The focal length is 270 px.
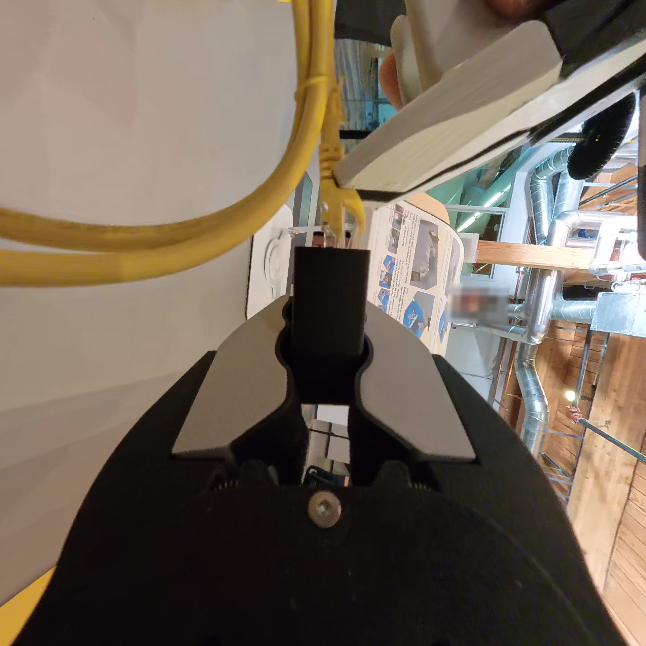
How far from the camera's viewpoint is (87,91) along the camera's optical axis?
0.578 ft

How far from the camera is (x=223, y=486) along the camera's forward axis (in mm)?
62

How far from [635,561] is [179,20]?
4.331 metres

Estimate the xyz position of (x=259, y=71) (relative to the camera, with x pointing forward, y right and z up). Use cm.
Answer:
(37.1, -8.7, 34.4)

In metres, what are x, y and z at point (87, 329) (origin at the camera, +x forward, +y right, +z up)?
(0.198, -0.172, -0.005)

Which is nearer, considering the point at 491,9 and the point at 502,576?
the point at 502,576

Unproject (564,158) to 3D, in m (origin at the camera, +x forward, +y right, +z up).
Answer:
(2.746, 2.446, 1.662)

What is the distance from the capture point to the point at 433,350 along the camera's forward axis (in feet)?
1.853

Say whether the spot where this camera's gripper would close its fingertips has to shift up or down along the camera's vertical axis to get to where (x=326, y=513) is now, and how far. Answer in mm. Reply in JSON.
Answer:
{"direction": "down", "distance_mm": 47}

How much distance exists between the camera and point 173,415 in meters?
0.070

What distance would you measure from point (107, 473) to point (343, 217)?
91 millimetres

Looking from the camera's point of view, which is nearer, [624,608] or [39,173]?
[39,173]

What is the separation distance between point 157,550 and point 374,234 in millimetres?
440

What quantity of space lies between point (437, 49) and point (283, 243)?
481mm

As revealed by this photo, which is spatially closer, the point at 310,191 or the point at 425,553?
the point at 425,553

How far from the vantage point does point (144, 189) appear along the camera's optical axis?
0.743 feet

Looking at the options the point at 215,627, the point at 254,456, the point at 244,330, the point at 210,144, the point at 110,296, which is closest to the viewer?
the point at 215,627

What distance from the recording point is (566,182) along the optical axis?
9.553 feet

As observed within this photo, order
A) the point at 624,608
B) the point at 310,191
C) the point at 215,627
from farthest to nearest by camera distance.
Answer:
the point at 624,608, the point at 310,191, the point at 215,627

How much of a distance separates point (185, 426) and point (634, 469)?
4025 millimetres

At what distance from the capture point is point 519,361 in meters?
3.385

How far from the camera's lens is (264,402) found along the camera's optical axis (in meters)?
0.073

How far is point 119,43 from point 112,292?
0.574 ft

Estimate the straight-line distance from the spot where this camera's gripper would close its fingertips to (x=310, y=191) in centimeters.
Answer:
60.6

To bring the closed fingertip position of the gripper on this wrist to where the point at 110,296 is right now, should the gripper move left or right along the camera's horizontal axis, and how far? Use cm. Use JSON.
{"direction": "left", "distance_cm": 16.6}

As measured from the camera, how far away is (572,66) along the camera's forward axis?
0.205 ft

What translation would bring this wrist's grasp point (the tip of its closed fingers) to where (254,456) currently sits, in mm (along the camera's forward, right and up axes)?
(-78, -17, -43)
